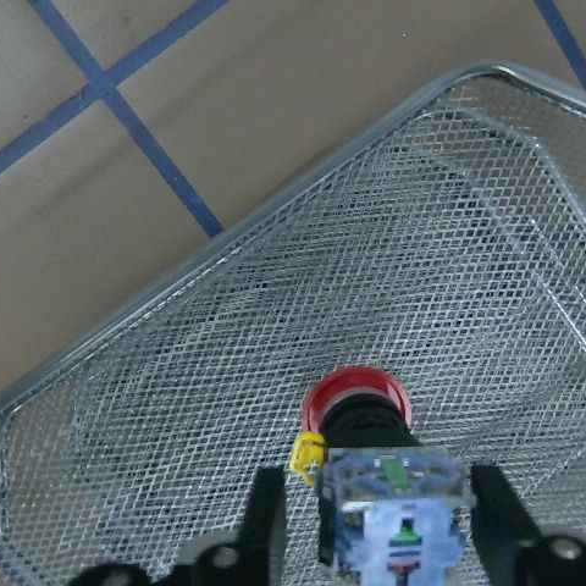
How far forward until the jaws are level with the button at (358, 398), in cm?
9.4 centimeters
